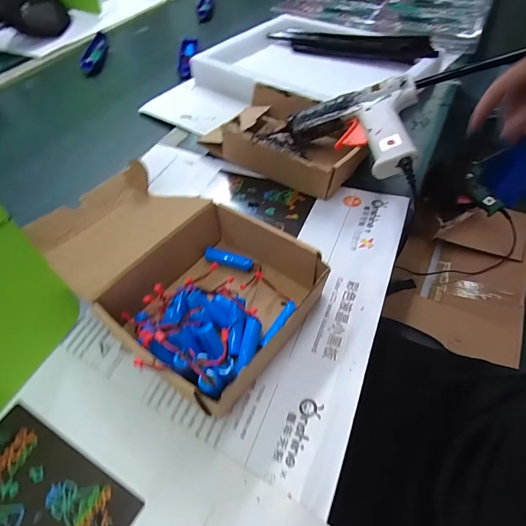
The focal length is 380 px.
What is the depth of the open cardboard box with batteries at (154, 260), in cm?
37.9
